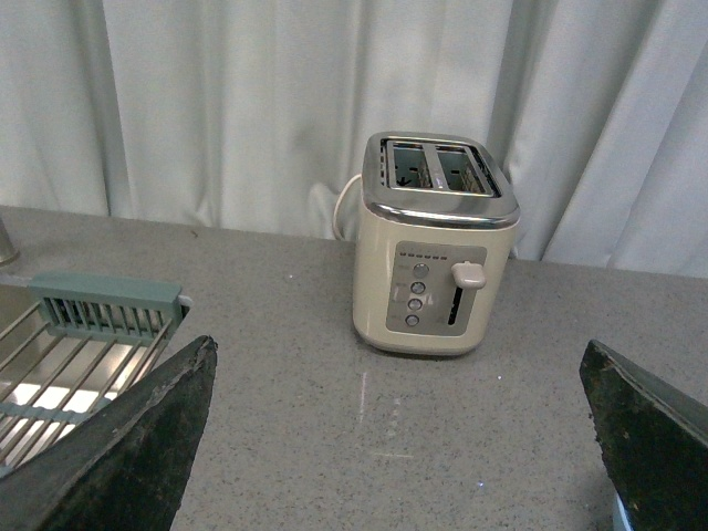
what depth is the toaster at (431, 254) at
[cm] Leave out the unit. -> 40.8
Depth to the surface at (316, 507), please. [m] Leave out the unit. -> 0.349
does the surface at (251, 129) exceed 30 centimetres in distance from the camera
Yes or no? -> yes
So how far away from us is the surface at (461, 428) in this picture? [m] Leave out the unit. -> 0.417
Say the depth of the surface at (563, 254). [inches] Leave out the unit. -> 25.9
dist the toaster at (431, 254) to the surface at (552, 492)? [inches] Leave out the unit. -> 8.9
